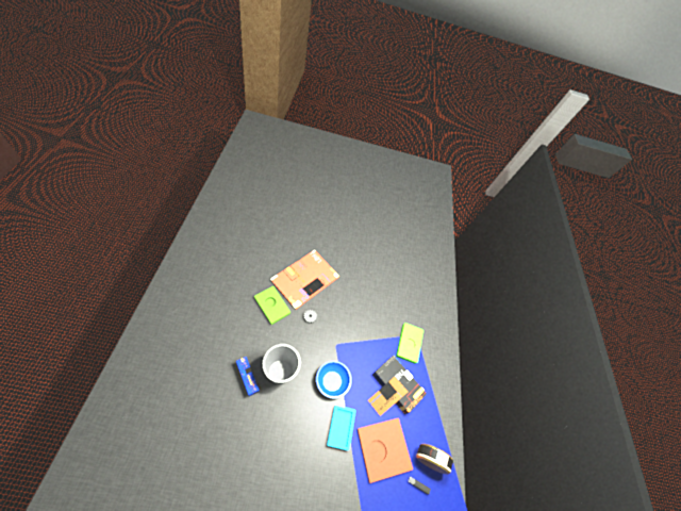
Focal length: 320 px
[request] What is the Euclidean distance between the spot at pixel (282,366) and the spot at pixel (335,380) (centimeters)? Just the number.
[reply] 15.1
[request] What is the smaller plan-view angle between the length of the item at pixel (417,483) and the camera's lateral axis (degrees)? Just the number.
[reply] 28
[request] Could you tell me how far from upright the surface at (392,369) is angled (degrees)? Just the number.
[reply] 90
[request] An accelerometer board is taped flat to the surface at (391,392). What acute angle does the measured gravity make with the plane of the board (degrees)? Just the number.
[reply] 55
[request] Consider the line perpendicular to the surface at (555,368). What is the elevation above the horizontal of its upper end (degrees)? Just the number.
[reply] 0
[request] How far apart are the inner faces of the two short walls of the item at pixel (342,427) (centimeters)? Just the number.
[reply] 8.0
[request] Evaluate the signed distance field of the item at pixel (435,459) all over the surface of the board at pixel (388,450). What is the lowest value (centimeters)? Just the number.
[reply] 1.7
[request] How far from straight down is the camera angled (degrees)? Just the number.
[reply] 33
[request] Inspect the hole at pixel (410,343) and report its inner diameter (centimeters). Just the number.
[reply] 3.1
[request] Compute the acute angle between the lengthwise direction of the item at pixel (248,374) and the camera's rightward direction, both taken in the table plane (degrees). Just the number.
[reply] 62
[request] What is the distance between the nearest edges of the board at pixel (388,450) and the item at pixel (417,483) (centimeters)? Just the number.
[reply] 1.2
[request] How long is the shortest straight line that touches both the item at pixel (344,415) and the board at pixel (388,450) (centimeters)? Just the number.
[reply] 1.5
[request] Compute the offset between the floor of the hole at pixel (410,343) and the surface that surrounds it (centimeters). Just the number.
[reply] 0.5
